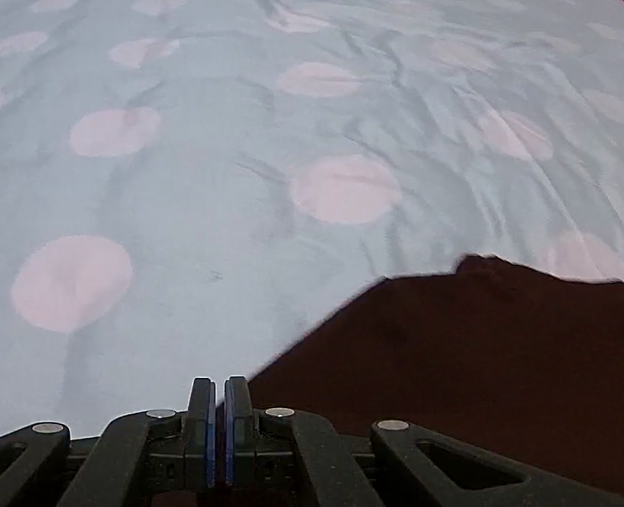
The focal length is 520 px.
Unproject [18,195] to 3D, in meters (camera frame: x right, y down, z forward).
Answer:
(-0.204, -0.042, 0.323)

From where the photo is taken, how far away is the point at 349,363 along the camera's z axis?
240 millimetres

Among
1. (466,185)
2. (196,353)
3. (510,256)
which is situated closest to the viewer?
(196,353)

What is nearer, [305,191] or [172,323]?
[172,323]

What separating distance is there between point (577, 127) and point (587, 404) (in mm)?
301

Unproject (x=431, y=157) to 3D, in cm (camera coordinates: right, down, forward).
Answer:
(9.1, -7.1, 38.0)

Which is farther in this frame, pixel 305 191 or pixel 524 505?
pixel 305 191

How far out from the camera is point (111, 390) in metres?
0.233

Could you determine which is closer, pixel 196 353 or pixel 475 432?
pixel 475 432

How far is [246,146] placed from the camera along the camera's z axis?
14.61 inches

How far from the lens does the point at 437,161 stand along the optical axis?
0.377 metres

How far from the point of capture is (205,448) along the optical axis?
100 mm

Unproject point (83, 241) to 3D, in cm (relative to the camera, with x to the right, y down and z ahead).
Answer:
(-13.9, -0.8, 29.7)

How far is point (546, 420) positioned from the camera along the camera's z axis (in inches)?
8.99

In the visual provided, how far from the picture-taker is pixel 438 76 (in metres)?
0.472

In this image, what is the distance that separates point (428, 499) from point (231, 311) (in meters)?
0.208

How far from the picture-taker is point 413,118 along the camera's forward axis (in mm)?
415

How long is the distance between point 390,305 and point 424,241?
74mm

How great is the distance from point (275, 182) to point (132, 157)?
0.350 ft

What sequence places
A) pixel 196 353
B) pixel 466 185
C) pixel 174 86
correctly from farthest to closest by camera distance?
pixel 174 86, pixel 466 185, pixel 196 353

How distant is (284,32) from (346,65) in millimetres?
97

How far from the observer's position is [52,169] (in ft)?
1.128

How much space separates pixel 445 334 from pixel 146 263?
16.9 centimetres
